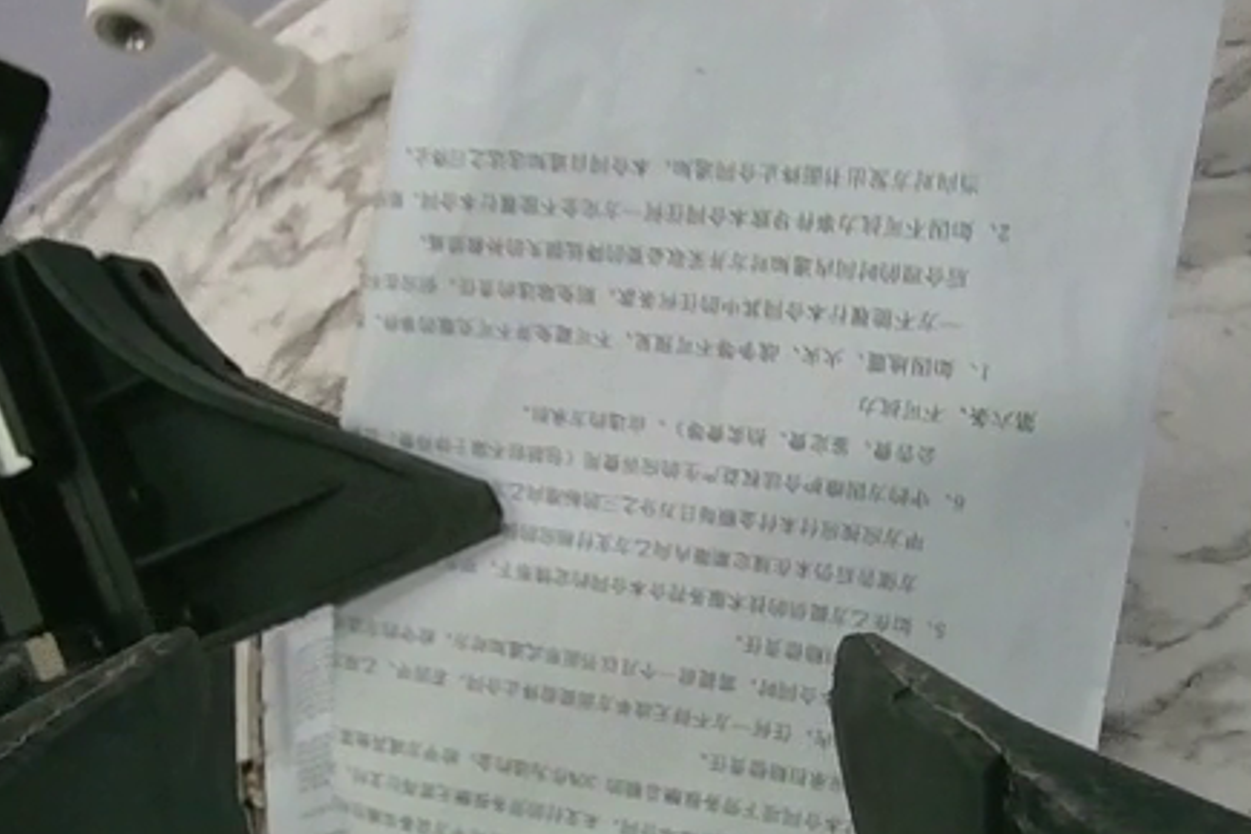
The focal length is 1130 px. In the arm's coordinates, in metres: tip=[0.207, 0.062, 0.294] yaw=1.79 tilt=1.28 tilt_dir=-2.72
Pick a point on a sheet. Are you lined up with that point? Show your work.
Sheet: pixel (772, 271)
Where the gripper would land if lowered straight down: (1025, 809)
Offset right in the image ≈ 0.013 m (measured in the arm's xy plane; from this camera angle, the point appears left of the landing spot)
Offset up in the image ≈ 0.090 m
Image right, in the arm's axes = (cos(yaw), sin(yaw)) = (cos(1.79), sin(1.79)) = (-0.217, 0.976)
Image up, in the arm's axes = (-sin(yaw), cos(yaw)) = (-0.976, -0.217)
Move = offset right × image right + offset up × image up = 0.013 × (-0.217, 0.976) + 0.090 × (-0.976, -0.217) = (-0.091, -0.007) m
Goal = tip + move = (0.207, 0.062) + (-0.091, -0.007) = (0.116, 0.055) m
Length of the move = √((-0.091)² + (-0.007)²) = 0.091 m
Lined up (within 0.02 m)? 0.091 ≥ 0.02, so no
